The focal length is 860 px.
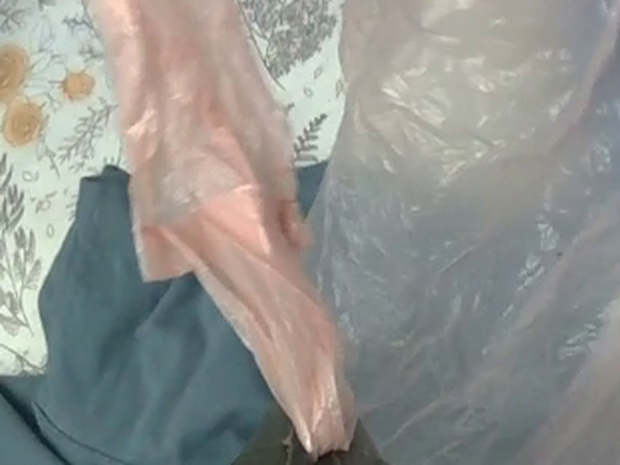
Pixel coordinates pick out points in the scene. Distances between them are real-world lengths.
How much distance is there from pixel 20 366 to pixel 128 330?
0.299 ft

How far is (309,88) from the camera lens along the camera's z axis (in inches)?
17.97

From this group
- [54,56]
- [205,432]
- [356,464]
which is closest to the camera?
[356,464]

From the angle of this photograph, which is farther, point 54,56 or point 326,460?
point 54,56

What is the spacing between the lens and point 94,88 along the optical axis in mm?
497

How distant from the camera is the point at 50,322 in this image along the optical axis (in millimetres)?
410

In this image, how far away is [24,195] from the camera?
485mm

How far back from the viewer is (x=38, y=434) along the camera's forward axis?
1.321 feet

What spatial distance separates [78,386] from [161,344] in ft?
0.150

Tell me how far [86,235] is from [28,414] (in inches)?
3.64

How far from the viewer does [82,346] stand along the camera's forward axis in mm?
396

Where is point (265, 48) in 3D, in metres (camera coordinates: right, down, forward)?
(-0.024, -0.098, 0.473)

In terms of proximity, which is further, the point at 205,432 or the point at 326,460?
the point at 205,432

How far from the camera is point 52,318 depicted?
40.9 centimetres

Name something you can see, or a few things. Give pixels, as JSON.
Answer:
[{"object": "bag", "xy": [581, 110]}]

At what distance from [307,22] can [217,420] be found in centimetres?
22.5

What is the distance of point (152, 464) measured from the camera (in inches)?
14.43

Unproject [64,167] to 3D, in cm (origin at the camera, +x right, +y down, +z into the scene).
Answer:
(-13.7, -3.5, 48.4)
